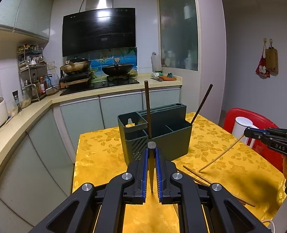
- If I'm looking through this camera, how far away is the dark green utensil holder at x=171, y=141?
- Somewhere near 35.2 centimetres.
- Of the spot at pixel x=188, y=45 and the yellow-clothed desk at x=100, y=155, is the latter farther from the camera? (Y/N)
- N.
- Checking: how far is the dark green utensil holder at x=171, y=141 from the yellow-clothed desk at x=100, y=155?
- Close to 25.9 centimetres.
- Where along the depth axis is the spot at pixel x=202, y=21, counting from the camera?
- I'd say 69.2 centimetres.
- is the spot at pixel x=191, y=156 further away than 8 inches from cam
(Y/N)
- Y.
